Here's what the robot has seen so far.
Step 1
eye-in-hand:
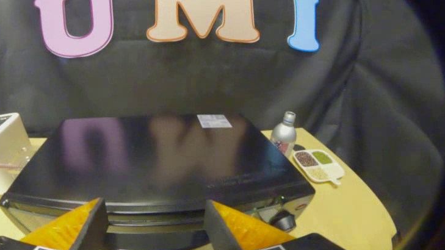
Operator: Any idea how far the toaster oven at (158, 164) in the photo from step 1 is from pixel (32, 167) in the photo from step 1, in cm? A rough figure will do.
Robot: 15
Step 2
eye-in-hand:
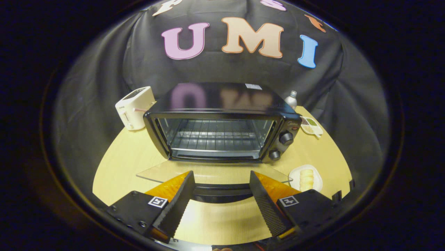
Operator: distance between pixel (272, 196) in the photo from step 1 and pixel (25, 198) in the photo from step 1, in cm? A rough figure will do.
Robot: 23
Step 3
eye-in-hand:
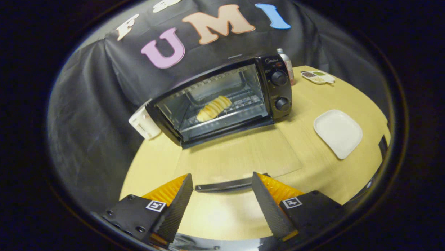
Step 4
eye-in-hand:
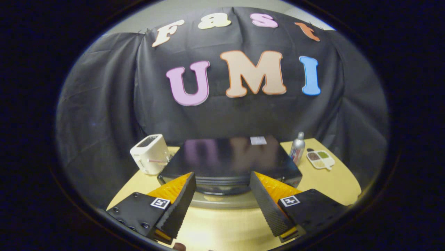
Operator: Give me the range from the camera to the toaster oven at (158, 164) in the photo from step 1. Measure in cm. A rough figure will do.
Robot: 20
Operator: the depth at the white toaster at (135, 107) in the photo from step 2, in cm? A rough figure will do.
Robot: 35
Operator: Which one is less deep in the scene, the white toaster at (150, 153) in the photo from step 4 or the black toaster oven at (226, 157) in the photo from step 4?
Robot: black toaster oven
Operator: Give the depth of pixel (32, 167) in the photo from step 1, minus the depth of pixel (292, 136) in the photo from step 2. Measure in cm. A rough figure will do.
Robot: -9
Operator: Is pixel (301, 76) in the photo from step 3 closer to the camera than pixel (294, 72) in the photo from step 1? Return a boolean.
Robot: True
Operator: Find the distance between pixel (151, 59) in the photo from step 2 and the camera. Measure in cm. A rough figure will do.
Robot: 47
